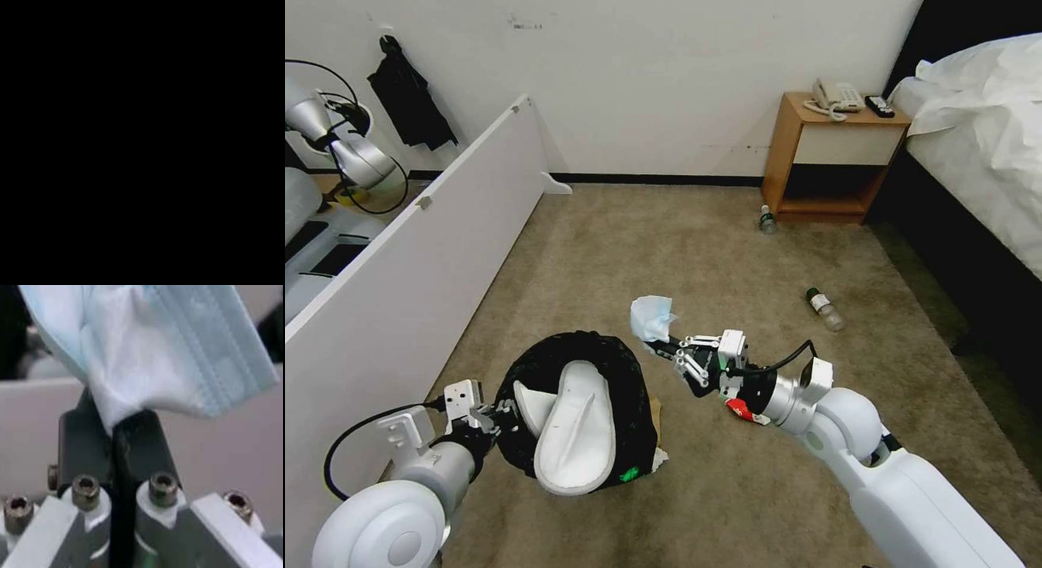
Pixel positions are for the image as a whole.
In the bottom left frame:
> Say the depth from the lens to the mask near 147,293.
Around 4.6 inches.
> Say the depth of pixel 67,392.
Around 29.3 inches.
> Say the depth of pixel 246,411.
Around 38.4 inches.
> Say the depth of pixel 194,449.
Around 36.6 inches.
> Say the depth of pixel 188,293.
Around 4.7 inches.
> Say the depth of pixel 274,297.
Around 69.2 inches.
